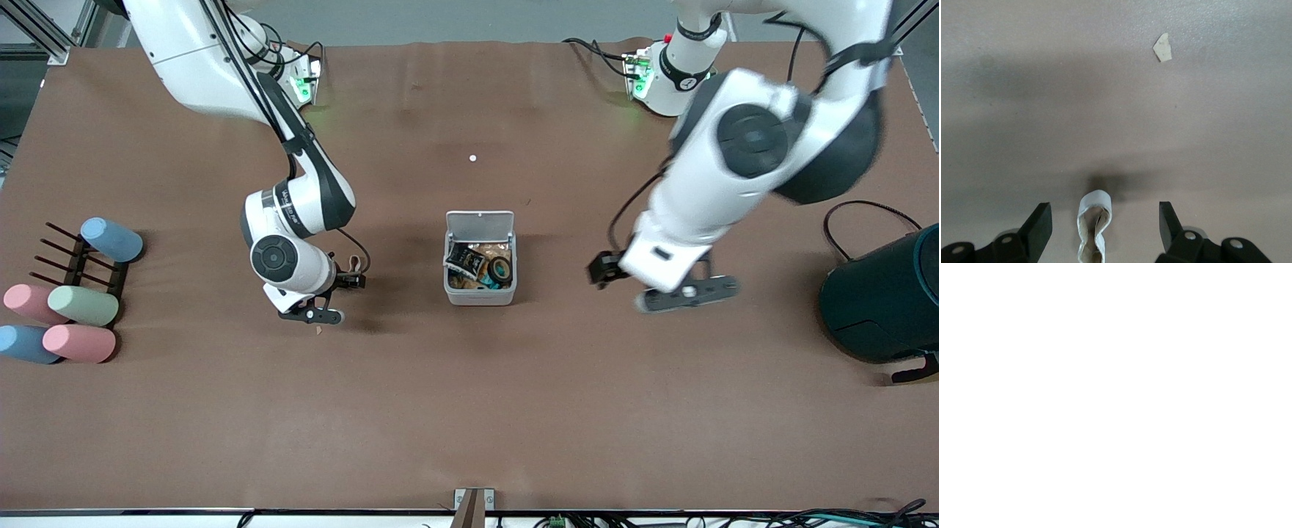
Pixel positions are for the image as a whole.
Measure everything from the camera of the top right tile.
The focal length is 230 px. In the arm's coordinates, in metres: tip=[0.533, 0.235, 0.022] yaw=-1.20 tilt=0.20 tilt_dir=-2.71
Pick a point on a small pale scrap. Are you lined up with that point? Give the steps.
Small pale scrap: pixel (1163, 47)
Where the gripper would land: (1106, 187)
Offset right in the picture: about 0.043 m
Offset up in the picture: about 0.110 m
Picture right, in the arm's axes = (cos(yaw), sin(yaw)) = (cos(-1.20), sin(-1.20)) = (0.362, -0.932)
Picture up, in the arm's axes = (-sin(yaw), cos(yaw)) = (0.932, 0.362)
Move = offset right * picture right + offset up * picture up = 0.043 * (0.362, -0.932) + 0.110 * (0.932, 0.362) = (0.118, 0.000) m
Target = tip + move = (0.533, 0.235) + (0.118, 0.000) = (0.651, 0.235) m
Length of the move = sqrt(0.118^2 + 0.000^2) = 0.118 m
Lined up (within 0.02 m)? 0.118 >= 0.02, so no
